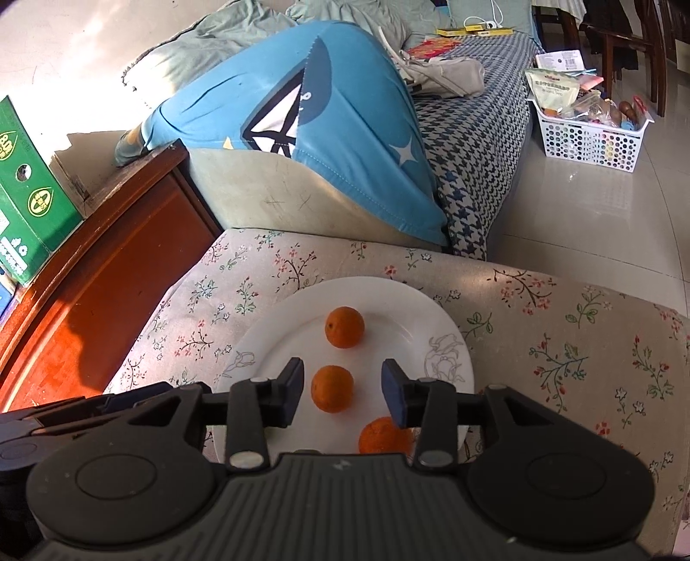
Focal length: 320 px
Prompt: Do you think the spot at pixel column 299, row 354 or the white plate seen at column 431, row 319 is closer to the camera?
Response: white plate seen at column 431, row 319

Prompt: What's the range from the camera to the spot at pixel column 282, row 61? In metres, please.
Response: 0.205

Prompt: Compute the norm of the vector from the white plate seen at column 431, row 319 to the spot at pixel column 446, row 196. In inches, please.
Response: 6.4

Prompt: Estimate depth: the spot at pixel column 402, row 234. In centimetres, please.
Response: 29.3

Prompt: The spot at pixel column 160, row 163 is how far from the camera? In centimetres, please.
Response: 34.7

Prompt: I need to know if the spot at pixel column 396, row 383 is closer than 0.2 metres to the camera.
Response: yes

